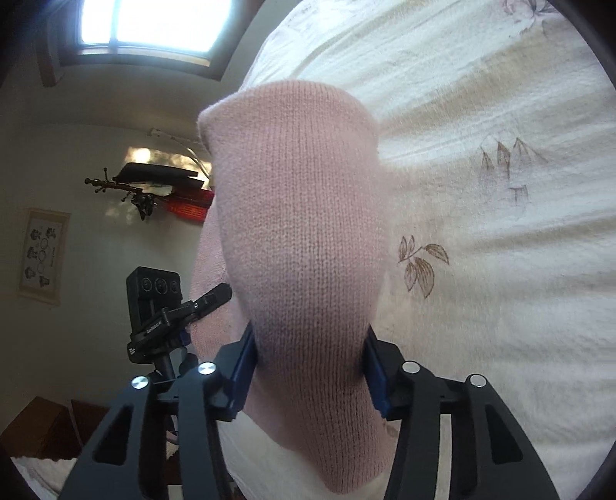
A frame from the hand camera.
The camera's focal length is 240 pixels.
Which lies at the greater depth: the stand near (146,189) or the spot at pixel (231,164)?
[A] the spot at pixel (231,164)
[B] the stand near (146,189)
[B]
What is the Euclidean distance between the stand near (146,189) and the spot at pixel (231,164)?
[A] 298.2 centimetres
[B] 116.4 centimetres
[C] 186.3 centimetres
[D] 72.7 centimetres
[C]
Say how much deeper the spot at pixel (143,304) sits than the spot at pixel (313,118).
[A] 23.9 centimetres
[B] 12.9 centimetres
[B]
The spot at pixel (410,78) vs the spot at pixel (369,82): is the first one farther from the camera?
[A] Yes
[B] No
[B]
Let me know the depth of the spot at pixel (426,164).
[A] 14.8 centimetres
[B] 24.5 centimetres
[A]
